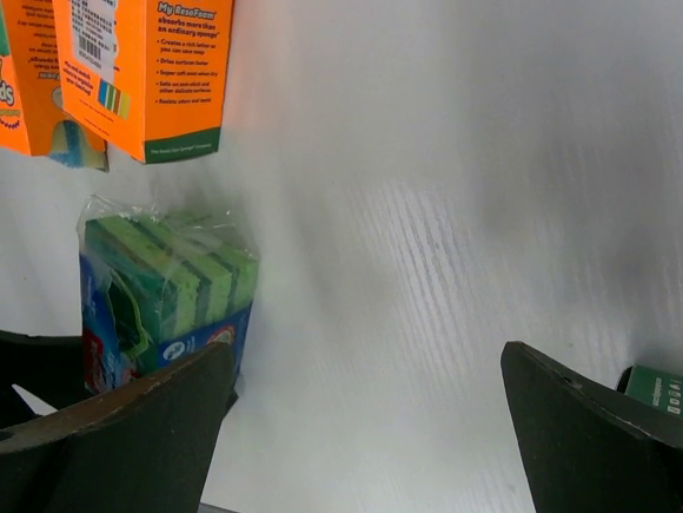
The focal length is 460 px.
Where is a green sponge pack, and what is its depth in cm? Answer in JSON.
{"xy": [168, 280], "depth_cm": 22.0}
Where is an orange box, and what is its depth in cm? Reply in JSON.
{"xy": [143, 61], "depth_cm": 19.6}
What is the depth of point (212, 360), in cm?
13.4
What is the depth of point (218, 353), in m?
0.138
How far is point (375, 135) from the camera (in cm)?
19.8
